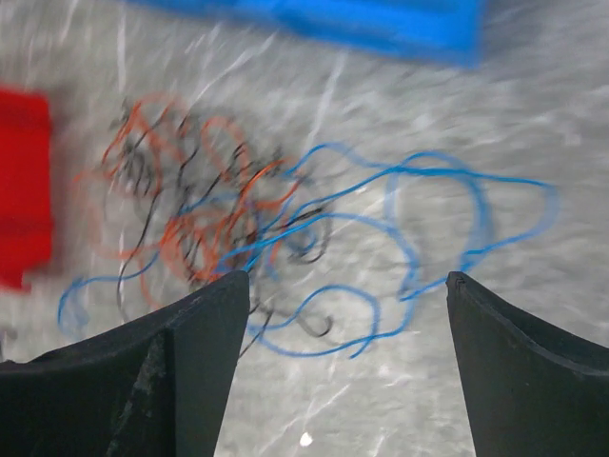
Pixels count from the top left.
The lateral move that lines the hand up with the red plastic bin near x=2, y=224 is 28.1 centimetres to the left.
In the left-right direction, the smooth blue plastic bin near x=408, y=29 is displaced from the claw by 2.9 centimetres to the right.
Ignoring sideways offset, the red plastic bin near x=2, y=224 is ahead of the fingertips along the tool axis by 12.8 centimetres.
